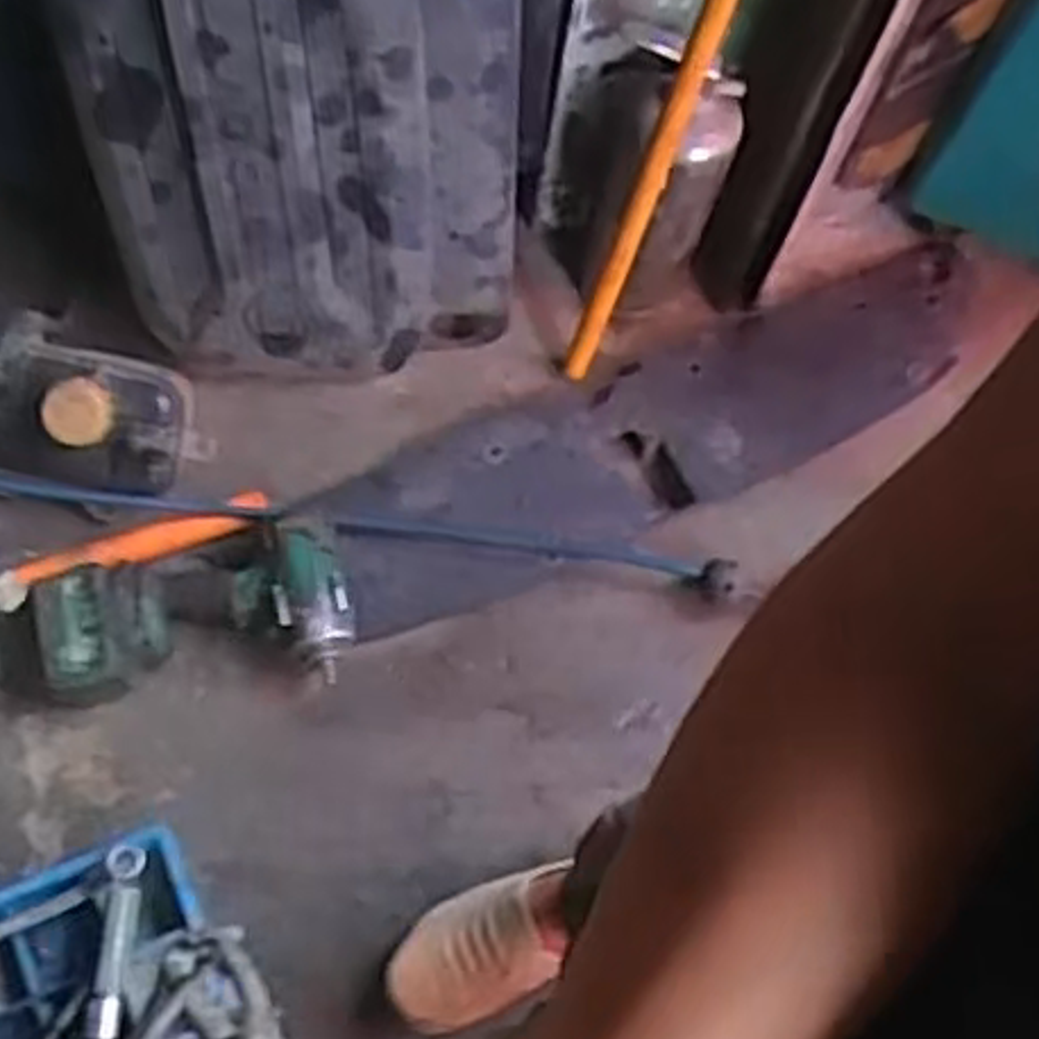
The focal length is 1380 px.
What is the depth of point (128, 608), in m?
1.330
